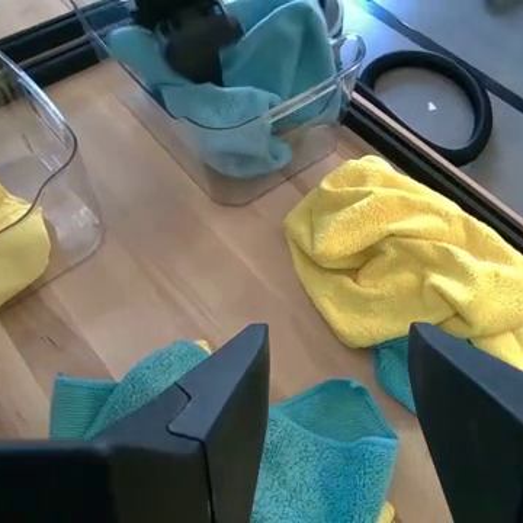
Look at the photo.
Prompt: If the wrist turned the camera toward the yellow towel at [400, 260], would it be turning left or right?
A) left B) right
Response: B

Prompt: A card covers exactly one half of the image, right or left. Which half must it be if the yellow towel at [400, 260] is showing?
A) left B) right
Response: A

